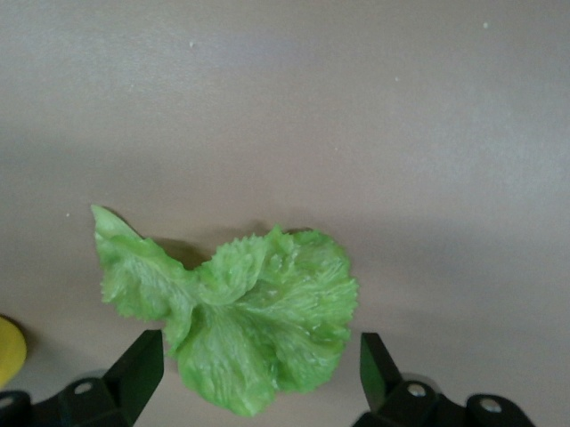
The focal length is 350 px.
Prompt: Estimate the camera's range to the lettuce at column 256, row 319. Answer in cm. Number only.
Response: 20.6

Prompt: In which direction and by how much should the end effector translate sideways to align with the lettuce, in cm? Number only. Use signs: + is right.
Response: -0.7

